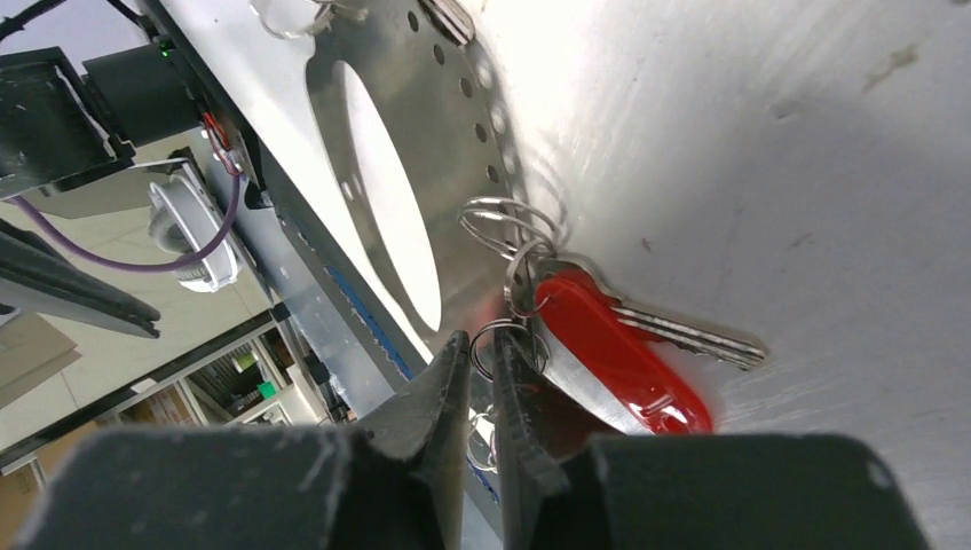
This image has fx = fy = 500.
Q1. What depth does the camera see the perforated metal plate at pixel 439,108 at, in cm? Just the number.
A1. 11.7

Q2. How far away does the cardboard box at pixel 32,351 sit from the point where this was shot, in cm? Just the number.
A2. 74.9

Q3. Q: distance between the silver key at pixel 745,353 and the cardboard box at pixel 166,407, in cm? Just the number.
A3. 283.3

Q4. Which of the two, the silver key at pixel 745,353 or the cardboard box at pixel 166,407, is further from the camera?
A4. cardboard box

